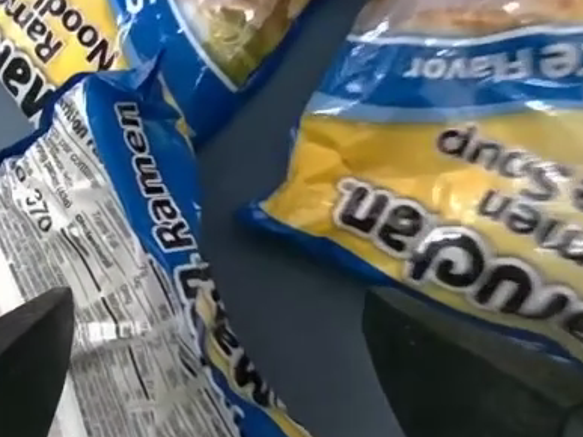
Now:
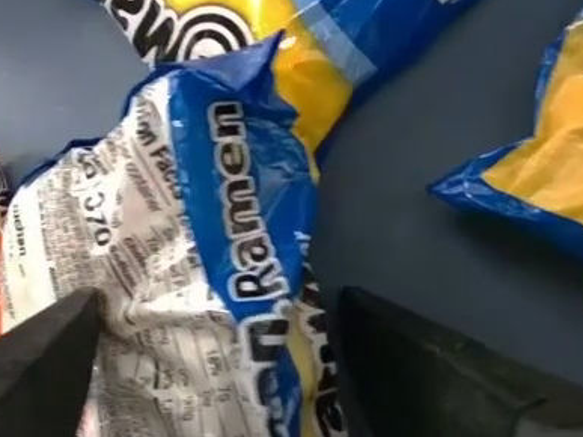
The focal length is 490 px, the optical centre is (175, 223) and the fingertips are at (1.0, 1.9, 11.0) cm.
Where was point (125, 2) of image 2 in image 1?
[15, 74]
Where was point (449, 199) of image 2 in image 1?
[244, 221]
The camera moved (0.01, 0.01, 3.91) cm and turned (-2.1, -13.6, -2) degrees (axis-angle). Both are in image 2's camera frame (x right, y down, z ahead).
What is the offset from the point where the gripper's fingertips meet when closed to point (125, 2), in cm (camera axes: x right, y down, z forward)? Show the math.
In image 1: (15, 74)
Lens distortion: small
Without the rotation = (15, 74) rotated by (2.1, 13.6, 2) degrees = (141, 58)
Shift in y = 58 - 2 = 56 px
Pixels from centre = 58 - 223 = -165 px
Depth = (focal length * move down - pixels from centre * move ahead) / shift = (490 * 0.01 - (-165) * 3.91) / 56 = (4.9 - (-645.15)) / 56 = 650.05 / 56 = 11.6 cm
Right of the camera = (x - centre x) * depth / focal length = (125 - 175) * 11.6 / 490 = -1.2 cm
Down from the camera = (y - centre y) * depth / focal length = (2 - 223) * 11.6 / 490 = -5.2 cm
From the fingertips = (right, down, depth) - fingertips = (-1.2, -5.2, 11.6) - (1.0, 1.9, 11.0) = (-2.2, -7.1, 0.6) cm
If I closed now, would that point be between the fingertips? no
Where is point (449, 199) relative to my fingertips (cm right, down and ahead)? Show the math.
In image 1: (244, 221)
Lens distortion: small
Without the rotation = (244, 221) rotated by (2.1, 13.6, 2) degrees = (370, 207)
Shift in x = 370 - 449 = -79 px
Pixels from centre = 370 - 175 = 195 px
Depth = (focal length * move right - pixels from centre * move ahead) / shift = (490 * 0.01 - 195 * 3.91) / (-79) = (4.9 - 762.45) / (-79) = -757.55 / (-79) = 9.6 cm
Right of the camera = (x - centre x) * depth / focal length = (449 - 175) * 9.6 / 490 = 5.4 cm
Down from the camera = (y - centre y) * depth / focal length = (199 - 223) * 9.6 / 490 = -0.5 cm
From the fingertips = (right, down, depth) - fingertips = (5.4, -0.5, 9.6) - (1.0, 1.9, 11.0) = (4.4, -2.4, -1.4) cm
If I closed now, would that point be between the fingertips? no
